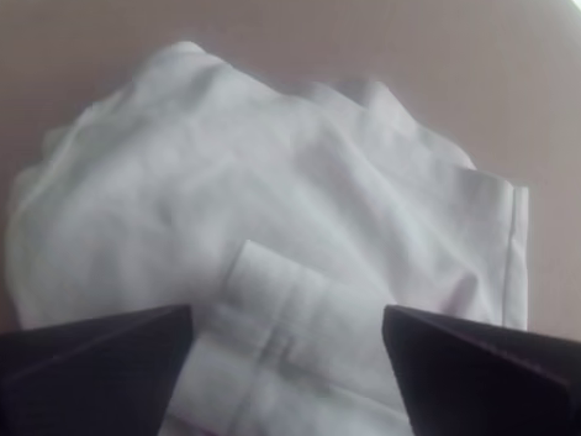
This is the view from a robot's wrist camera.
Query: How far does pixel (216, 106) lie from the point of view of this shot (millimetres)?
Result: 184 mm
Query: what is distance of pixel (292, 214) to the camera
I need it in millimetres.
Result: 173 mm
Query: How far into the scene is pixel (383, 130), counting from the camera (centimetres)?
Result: 22.2 cm
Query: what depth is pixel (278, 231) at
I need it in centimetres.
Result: 16.6 cm
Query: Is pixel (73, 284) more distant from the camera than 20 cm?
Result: no
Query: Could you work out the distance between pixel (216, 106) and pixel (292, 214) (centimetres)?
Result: 6.0 cm
